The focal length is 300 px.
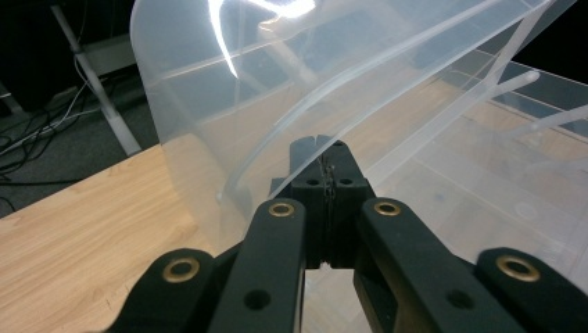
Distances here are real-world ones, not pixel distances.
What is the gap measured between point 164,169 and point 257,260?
1.386 feet

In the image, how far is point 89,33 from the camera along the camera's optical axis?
151.5 cm

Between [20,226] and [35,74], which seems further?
[35,74]

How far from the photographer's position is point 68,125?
155.5 centimetres

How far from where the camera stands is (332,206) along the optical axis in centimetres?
9.1

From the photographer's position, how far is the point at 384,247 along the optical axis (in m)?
0.066

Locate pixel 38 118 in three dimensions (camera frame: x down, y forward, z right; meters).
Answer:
(-0.252, 1.585, -1.355)

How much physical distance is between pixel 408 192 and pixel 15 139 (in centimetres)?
187.5

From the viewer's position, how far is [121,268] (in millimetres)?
335

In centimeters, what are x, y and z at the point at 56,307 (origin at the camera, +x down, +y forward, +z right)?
(14.6, 30.7, -24.4)

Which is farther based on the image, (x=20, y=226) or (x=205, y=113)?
(x=20, y=226)

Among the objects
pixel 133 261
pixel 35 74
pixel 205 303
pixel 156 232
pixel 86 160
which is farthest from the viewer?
pixel 35 74

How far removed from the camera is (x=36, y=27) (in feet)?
4.856

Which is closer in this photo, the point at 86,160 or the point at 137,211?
the point at 137,211

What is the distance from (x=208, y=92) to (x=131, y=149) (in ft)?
4.687

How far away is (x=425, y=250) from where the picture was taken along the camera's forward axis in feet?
0.207

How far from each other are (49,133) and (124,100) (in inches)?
15.64

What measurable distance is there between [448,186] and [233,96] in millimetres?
339

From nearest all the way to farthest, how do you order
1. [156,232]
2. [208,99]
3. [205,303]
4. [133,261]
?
[205,303], [208,99], [133,261], [156,232]

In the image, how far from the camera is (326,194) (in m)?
0.091

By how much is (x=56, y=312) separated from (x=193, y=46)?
32.7 centimetres

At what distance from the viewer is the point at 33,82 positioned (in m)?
1.574

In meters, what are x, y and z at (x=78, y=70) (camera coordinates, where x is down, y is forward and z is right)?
(-0.455, 1.411, -1.016)
